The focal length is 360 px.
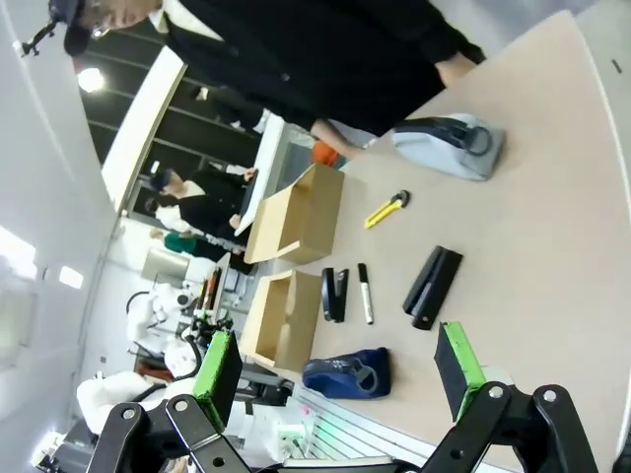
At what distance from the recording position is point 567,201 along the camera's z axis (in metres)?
0.337

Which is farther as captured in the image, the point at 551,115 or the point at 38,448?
the point at 38,448

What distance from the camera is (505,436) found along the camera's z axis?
0.087m

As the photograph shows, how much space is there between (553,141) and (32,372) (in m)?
4.522

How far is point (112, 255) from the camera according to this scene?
5.878 m

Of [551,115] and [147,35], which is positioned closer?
[551,115]

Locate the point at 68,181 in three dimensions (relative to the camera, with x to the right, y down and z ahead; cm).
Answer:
(-272.4, -69.7, 325.8)

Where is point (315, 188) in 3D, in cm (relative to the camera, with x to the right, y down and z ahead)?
(-0.2, -14.6, 92.1)

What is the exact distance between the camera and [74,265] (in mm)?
4107

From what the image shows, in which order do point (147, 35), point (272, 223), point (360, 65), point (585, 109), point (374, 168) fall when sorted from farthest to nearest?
point (147, 35)
point (272, 223)
point (374, 168)
point (360, 65)
point (585, 109)

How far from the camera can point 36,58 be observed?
1741 mm

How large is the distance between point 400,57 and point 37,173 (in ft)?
10.437

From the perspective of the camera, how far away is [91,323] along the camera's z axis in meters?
5.380

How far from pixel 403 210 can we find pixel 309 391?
71.2 cm

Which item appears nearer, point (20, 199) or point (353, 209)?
point (353, 209)

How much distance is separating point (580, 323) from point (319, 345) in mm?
598

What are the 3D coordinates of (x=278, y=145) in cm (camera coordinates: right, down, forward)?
(-22.8, -60.8, 212.4)

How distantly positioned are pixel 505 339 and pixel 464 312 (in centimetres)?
8.1

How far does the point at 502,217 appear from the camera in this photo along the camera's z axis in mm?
429

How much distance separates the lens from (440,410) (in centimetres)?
42.4

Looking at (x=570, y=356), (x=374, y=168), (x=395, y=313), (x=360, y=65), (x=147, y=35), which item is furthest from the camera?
(x=147, y=35)

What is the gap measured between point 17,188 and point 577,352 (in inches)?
128.87

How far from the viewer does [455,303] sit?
465 mm
